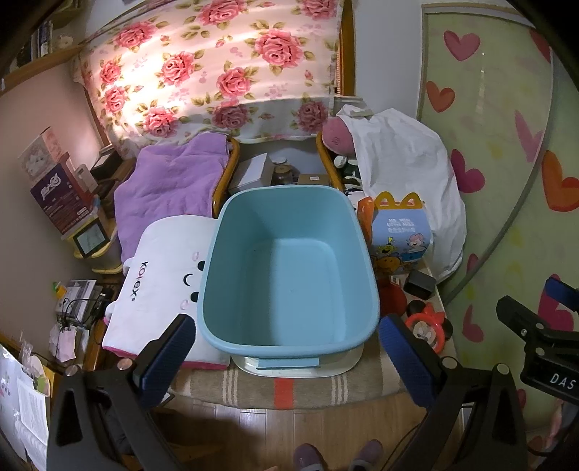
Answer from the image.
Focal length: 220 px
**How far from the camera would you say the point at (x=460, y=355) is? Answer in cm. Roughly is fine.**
About 76 cm

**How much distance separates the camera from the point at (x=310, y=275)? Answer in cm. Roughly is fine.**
About 49 cm

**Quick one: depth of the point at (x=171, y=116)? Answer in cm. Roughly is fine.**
About 90 cm

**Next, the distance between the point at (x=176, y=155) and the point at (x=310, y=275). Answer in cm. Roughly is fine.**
About 87 cm

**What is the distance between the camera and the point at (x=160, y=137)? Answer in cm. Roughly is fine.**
About 95 cm

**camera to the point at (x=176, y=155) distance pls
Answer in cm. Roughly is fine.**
About 90 cm

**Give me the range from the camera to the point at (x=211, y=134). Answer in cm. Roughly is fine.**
About 89 cm

